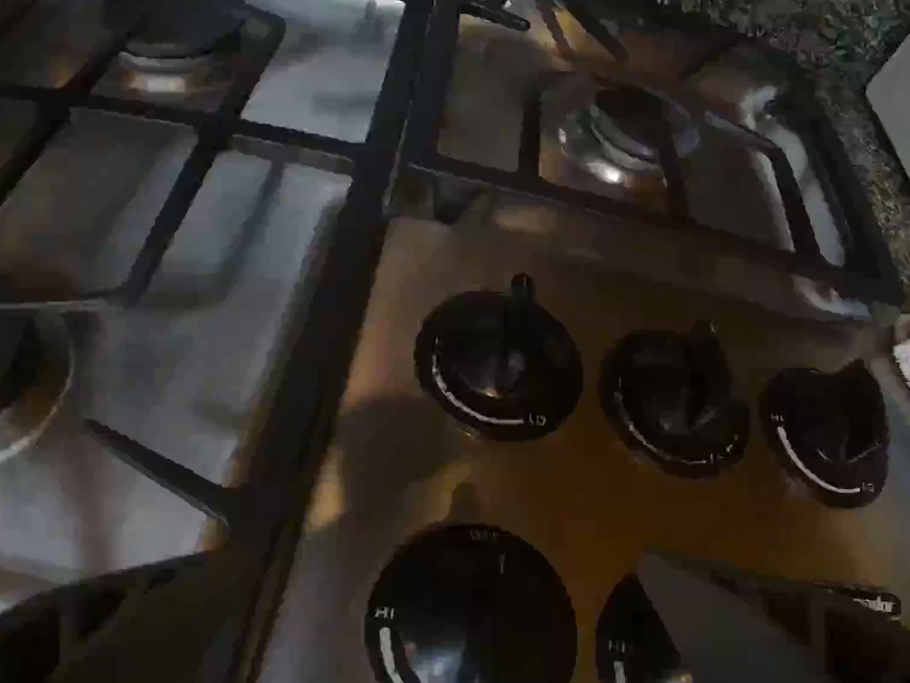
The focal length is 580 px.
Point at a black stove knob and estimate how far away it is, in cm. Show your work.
Position in the image: (825, 420)
Edge pixels: (771, 444), (888, 430)
Apparent size = sqrt((888 - 771)**2 + (444 - 430)**2) = 118 px
Real size ~ 4.6 cm
Distance = focal length * real size / apparent size = 580 * 4.6 / 118 = 22.6 cm
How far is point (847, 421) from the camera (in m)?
0.23
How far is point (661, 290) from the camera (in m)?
0.27
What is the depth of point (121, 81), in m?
0.28
